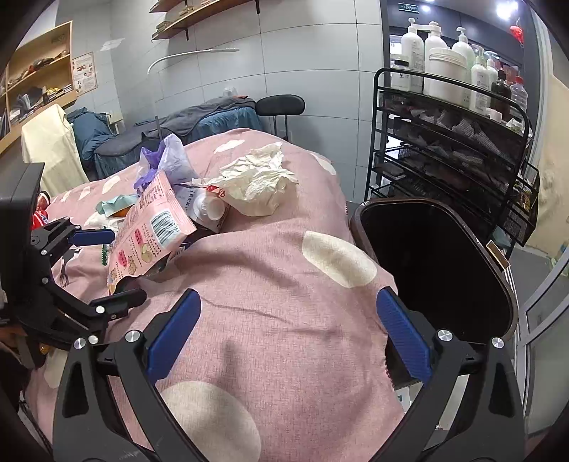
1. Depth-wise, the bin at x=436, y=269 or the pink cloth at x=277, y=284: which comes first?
the pink cloth
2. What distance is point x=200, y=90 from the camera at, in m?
1.382 meters
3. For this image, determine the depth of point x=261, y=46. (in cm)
100.3 centimeters
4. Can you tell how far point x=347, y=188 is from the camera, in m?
1.415 meters
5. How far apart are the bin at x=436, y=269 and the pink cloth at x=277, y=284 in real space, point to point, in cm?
36.5 centimeters
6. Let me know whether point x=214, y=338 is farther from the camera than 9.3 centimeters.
yes
